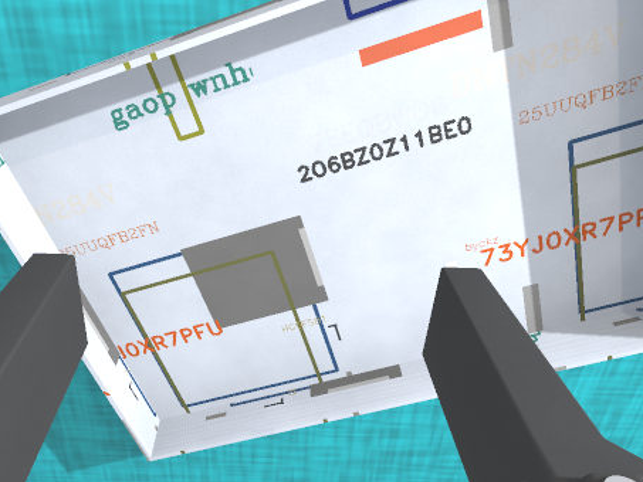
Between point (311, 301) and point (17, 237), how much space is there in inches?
4.95

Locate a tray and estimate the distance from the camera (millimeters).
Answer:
(368, 176), 229 millimeters

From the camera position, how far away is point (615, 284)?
0.859ft

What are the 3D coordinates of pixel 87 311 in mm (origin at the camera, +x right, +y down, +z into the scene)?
(-106, 32, 245)

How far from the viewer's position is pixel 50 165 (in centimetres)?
21.7

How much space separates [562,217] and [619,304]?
0.187 ft

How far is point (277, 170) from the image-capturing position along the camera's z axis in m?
0.225

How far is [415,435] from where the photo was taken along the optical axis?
30.7 cm

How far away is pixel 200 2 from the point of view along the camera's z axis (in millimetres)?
196

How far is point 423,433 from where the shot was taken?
306 mm

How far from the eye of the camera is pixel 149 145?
0.216m

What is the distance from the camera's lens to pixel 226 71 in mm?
205

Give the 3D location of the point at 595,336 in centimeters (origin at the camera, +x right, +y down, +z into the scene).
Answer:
(12.1, 4.3, 26.1)
